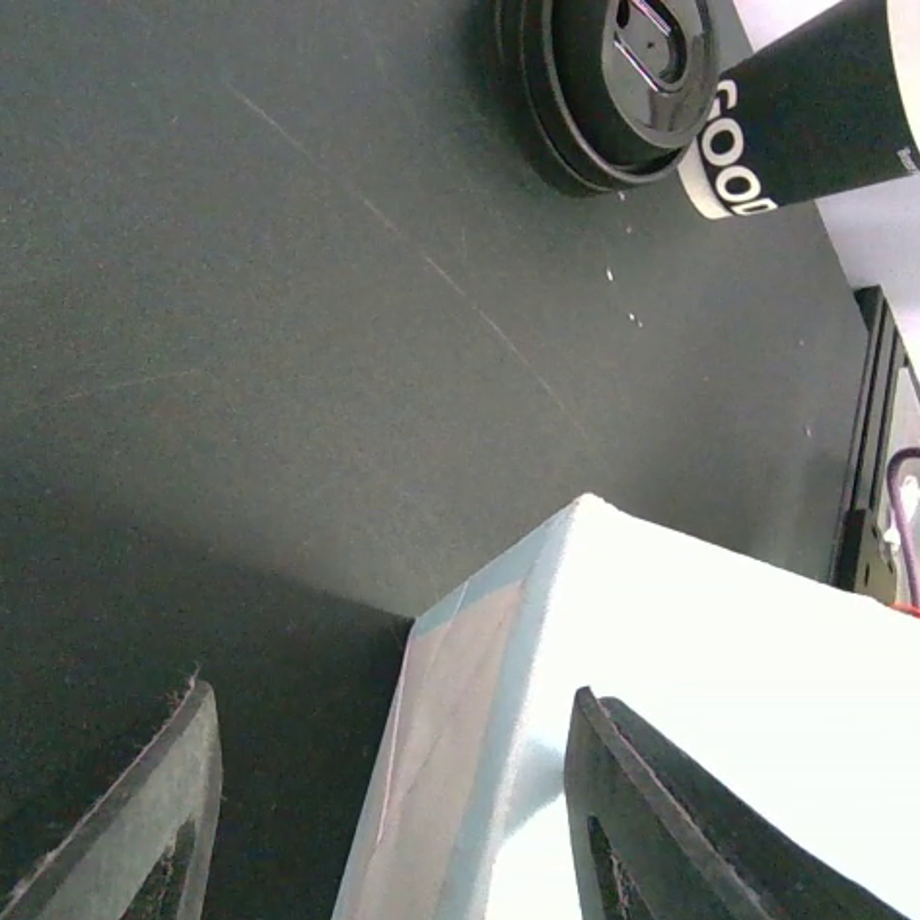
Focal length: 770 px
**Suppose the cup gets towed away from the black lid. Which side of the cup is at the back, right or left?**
left

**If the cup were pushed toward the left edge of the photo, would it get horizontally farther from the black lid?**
no

